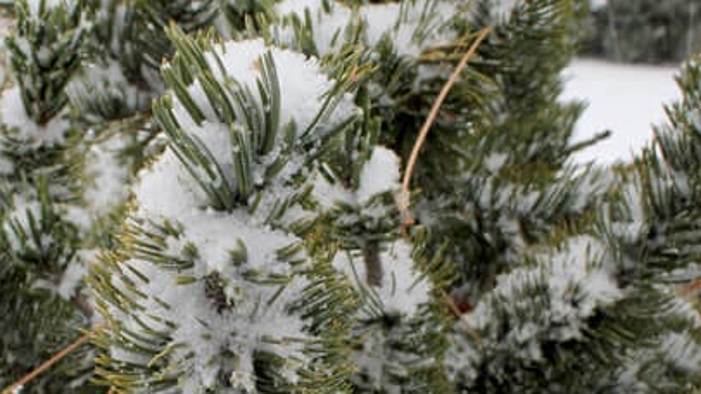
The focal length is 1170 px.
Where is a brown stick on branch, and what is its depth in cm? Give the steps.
Pixel: (430, 123)
Edges: (403, 228), (487, 26)
Size in pixels = √((487 - 403)² + (228 - 26)²) = 219 px
True size ≈ 13.0 cm
Depth = focal length × true size / size in pixels = 1170 × 13.0 / 219 = 69.5 cm
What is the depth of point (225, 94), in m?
0.439
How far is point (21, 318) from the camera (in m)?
0.819
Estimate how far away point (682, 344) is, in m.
0.980
